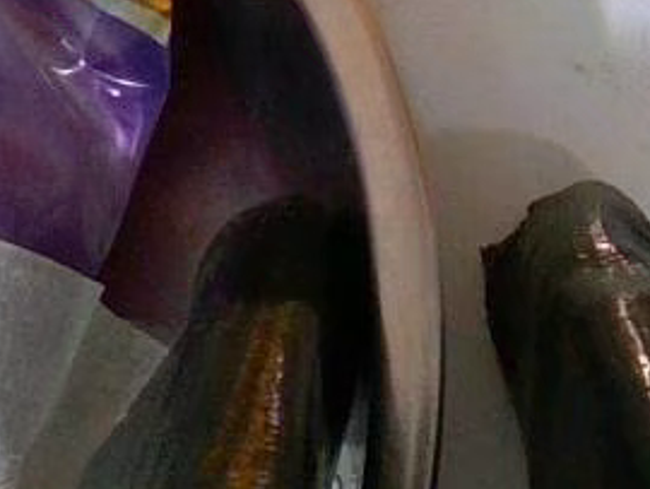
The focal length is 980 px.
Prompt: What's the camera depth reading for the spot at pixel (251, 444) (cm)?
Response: ~6.5 cm

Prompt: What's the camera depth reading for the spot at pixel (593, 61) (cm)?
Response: ~10.9 cm

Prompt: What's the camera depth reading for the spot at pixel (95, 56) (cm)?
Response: ~11.5 cm

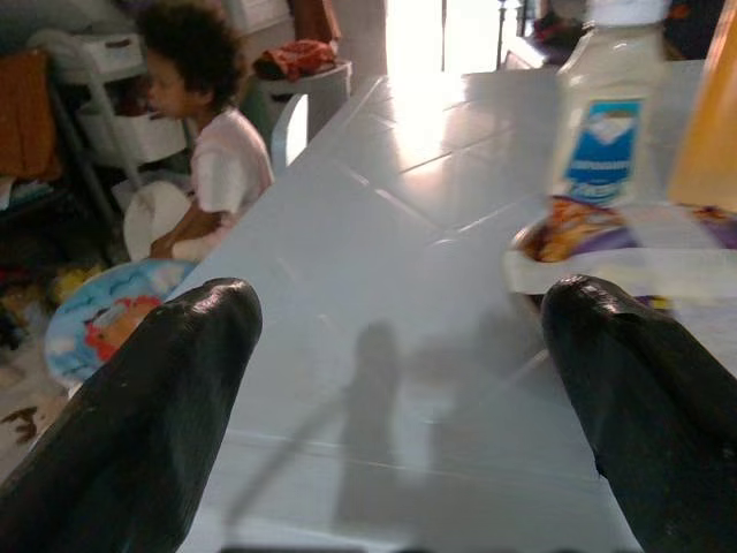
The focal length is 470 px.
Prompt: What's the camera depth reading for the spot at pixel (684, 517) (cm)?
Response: ~6.2 cm

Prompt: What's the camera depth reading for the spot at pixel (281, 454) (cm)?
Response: ~18.3 cm

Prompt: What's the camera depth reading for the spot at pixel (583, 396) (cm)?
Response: ~8.8 cm

